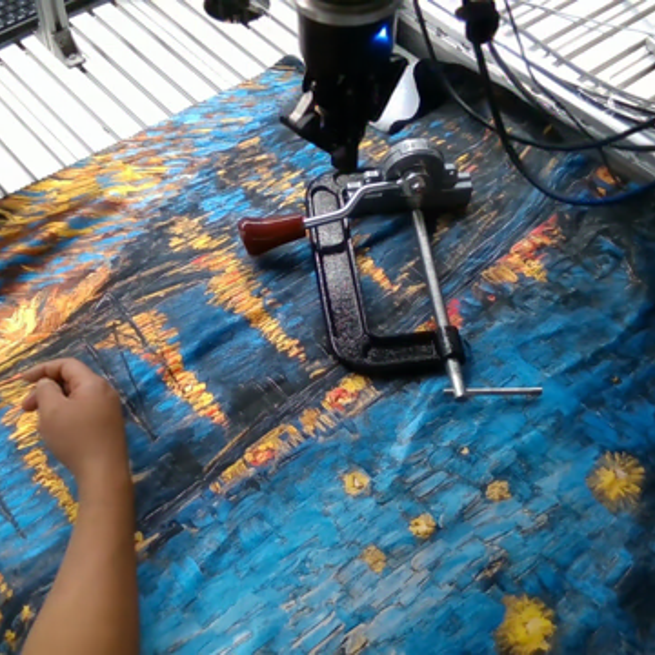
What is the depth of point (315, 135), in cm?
68.2
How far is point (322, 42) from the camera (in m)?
0.622
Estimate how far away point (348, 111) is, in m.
0.686
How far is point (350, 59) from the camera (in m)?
0.628
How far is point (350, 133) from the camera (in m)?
0.715
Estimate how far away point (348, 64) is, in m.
0.632
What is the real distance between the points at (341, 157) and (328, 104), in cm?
7.2
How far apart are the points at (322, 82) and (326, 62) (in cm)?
2.0
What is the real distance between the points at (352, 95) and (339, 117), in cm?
3.2
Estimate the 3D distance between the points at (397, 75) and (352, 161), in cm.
8.2
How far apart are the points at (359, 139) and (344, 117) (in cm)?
4.7
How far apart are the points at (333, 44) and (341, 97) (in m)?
0.060
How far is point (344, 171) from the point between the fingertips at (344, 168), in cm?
0.9
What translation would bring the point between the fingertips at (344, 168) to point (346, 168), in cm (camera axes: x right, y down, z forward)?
0.1, 0.3, -1.4
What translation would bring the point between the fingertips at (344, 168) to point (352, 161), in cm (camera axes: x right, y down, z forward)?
0.6, -0.3, -1.9
